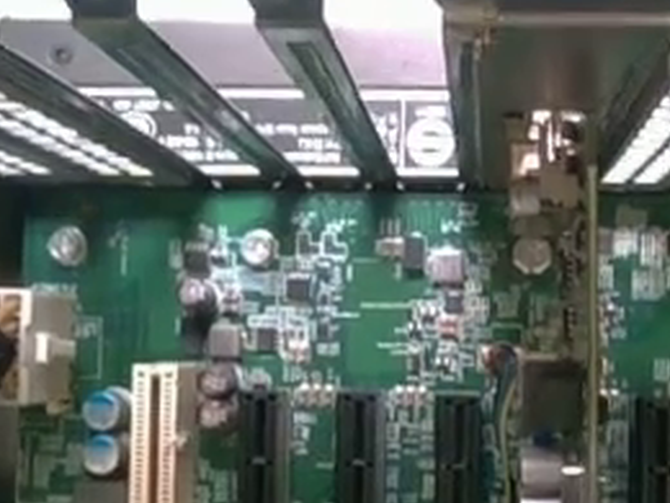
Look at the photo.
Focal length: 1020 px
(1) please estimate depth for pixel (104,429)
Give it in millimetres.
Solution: 217 mm
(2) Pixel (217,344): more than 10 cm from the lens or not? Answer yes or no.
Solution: yes
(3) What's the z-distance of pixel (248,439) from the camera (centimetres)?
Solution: 21.3 cm
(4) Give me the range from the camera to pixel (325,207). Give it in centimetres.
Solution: 22.2 cm
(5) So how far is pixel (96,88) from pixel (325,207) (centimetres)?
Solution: 7.8 cm
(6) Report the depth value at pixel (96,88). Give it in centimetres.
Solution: 15.3 cm
